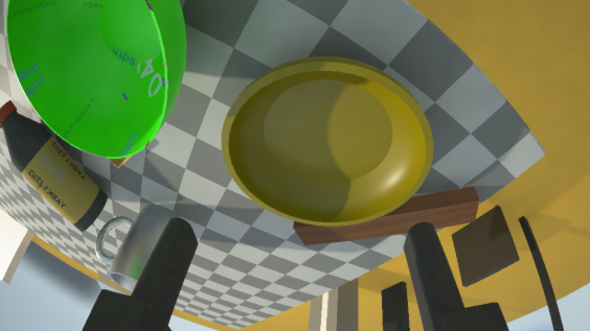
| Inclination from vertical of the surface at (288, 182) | 54 deg |
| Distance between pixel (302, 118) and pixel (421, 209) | 12.7 cm |
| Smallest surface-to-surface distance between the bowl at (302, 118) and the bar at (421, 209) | 2.2 cm |
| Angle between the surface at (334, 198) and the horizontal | 45 deg |
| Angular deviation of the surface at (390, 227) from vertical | 90 deg |
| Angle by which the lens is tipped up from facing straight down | 44 deg |
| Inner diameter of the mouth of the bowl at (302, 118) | 12.3 cm |
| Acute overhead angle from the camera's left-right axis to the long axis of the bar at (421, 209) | 20 deg |
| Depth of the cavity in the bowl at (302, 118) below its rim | 2.6 cm |
